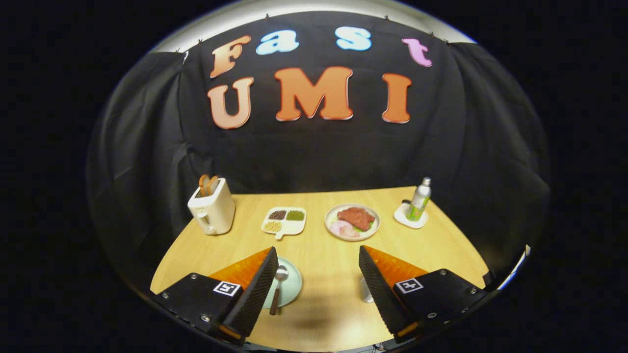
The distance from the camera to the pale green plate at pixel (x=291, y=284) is 32.1 centimetres.
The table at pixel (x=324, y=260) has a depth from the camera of 40.8 centimetres.
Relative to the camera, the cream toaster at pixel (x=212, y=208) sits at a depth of 43.9 centimetres.
